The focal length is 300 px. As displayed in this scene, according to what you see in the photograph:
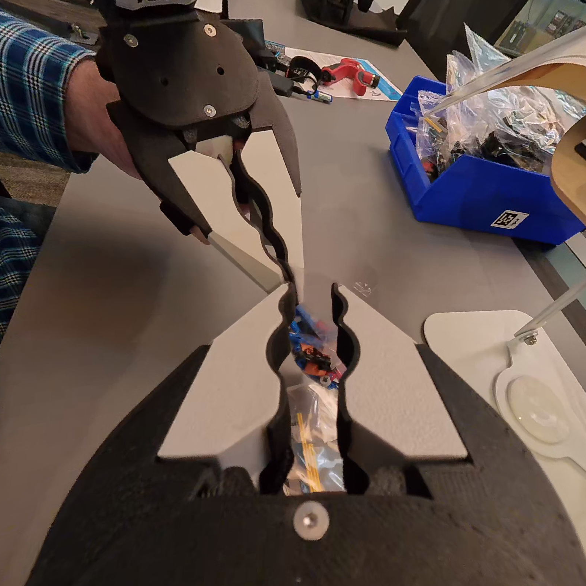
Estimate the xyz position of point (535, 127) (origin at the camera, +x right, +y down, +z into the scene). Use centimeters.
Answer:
(28.8, -19.3, 34.4)

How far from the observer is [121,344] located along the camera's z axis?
23.7 centimetres

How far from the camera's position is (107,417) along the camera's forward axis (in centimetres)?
20.5

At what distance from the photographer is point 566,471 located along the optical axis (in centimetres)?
23.2

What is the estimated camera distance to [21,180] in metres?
1.264

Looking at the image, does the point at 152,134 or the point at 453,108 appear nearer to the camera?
the point at 152,134

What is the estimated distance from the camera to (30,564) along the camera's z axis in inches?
6.18

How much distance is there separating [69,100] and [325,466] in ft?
0.958

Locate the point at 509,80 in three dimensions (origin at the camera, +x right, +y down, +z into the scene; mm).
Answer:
(159, -153, 217)

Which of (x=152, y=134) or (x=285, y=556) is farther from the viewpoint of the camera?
(x=152, y=134)

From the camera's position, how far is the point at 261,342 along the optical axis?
94mm

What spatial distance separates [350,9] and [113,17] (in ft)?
3.342

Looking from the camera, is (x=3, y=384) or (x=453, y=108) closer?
(x=3, y=384)

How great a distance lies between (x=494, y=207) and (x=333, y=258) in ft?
0.794

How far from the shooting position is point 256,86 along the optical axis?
6.97 inches

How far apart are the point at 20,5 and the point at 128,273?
2937 millimetres

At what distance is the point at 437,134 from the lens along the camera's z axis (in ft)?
1.388

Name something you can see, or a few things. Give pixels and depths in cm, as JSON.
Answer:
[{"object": "plaid sleeve", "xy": [10, 87], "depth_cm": 20.4}, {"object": "small bag", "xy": [311, 347], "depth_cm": 23.1}, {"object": "blue bin", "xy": [478, 198], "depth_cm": 37.6}]
